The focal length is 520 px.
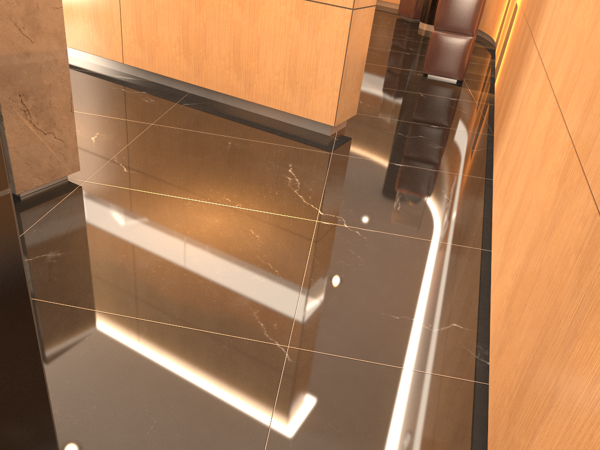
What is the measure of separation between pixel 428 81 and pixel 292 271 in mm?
4207

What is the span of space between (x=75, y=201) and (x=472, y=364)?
6.88ft

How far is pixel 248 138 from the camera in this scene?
3783mm

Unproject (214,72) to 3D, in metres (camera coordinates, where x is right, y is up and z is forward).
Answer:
(-0.70, 1.24, 4.25)

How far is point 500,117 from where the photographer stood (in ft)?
13.2

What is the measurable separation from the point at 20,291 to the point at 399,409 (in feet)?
4.22

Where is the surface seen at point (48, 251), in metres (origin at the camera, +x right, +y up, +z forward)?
(-1.13, -0.12, 2.34)

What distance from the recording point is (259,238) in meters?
2.64

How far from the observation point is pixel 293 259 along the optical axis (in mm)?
2515

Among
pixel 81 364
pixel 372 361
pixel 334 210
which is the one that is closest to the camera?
pixel 81 364

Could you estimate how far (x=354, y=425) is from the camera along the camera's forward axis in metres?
1.72

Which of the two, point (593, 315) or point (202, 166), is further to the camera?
point (202, 166)

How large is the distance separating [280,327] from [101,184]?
1493 millimetres

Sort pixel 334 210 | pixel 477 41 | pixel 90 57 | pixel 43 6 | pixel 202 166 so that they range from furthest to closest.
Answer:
pixel 477 41 → pixel 90 57 → pixel 202 166 → pixel 334 210 → pixel 43 6

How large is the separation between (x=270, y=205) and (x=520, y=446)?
1947 mm

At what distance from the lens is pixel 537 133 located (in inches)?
87.7

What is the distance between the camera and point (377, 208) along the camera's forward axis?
308 centimetres

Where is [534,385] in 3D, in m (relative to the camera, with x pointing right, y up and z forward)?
(0.58, -0.40, 1.29)

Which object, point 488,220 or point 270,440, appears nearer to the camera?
point 270,440

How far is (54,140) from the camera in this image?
272 cm

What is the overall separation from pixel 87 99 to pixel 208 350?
2.92m

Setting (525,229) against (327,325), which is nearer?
(525,229)

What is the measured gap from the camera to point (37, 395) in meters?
1.19
